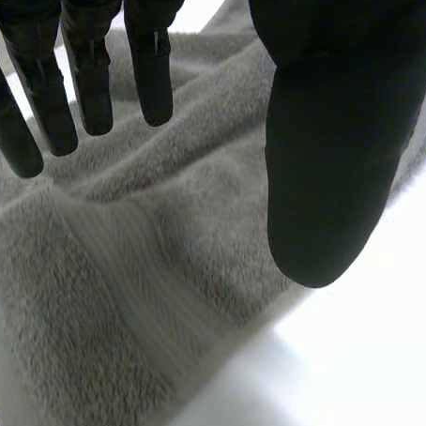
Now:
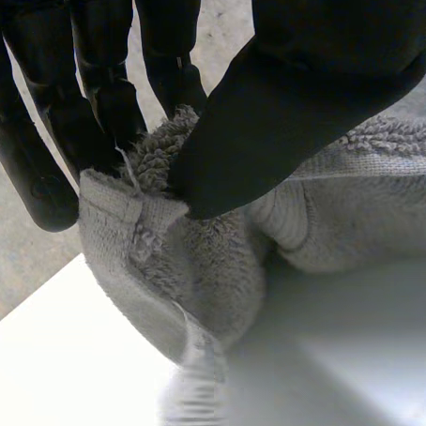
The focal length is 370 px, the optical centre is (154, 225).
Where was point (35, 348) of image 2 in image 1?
out of view
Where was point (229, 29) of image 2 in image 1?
out of view
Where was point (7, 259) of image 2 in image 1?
out of view
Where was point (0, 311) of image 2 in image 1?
out of view
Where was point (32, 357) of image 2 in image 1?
out of view
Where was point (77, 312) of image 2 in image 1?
out of view
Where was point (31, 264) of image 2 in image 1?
out of view
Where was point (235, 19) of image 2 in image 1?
out of view
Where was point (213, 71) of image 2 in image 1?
out of view
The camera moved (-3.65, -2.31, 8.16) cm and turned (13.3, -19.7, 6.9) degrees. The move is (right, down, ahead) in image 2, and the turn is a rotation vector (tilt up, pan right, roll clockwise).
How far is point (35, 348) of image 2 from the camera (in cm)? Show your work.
Match in image 1: out of view, so can't triangulate
Depth by eye ≈ 47.2 cm
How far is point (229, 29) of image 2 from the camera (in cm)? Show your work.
Match in image 1: out of view, so can't triangulate
Depth by eye ≈ 64.1 cm
